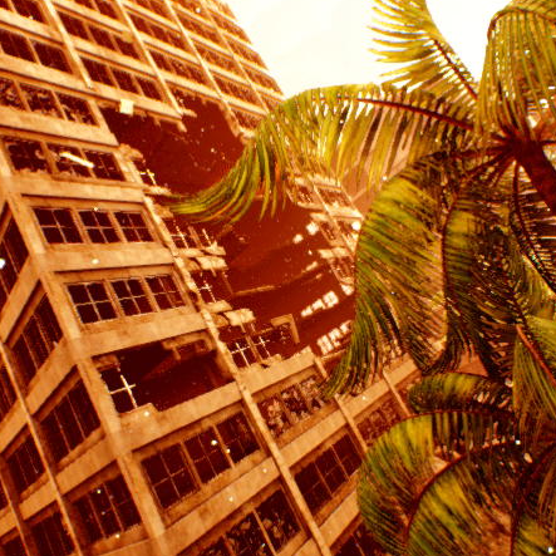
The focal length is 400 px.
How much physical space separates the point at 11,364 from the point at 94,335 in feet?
17.0

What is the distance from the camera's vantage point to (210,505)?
11.5 metres

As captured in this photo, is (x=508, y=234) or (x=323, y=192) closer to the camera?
(x=508, y=234)

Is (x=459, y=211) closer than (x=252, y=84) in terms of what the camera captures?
Yes

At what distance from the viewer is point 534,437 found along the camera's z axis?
9.58ft

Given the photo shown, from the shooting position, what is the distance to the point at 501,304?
11.6 ft

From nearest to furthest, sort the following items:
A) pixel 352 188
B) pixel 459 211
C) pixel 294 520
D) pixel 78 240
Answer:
pixel 459 211
pixel 294 520
pixel 78 240
pixel 352 188

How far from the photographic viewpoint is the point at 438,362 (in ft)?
19.3

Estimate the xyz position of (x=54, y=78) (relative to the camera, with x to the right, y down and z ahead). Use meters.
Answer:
(-9.35, -8.25, 17.70)

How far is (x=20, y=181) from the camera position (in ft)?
44.9

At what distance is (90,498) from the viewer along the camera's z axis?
12.4m

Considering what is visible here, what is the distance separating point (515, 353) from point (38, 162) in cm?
1892

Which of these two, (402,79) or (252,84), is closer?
(402,79)

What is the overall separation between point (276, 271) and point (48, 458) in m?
24.1

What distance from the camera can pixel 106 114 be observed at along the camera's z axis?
20.5m

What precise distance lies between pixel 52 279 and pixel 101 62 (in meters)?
13.7

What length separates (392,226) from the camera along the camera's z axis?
14.6 feet

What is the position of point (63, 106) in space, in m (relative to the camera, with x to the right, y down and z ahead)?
(-9.65, -7.64, 18.91)

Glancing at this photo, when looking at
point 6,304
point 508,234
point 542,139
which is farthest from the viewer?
point 6,304

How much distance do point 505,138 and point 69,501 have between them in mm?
16138

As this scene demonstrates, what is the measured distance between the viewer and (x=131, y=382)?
720 inches

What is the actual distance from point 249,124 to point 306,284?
40.1 ft

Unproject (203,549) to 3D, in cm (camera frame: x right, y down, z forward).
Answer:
(-210, 771, 1077)
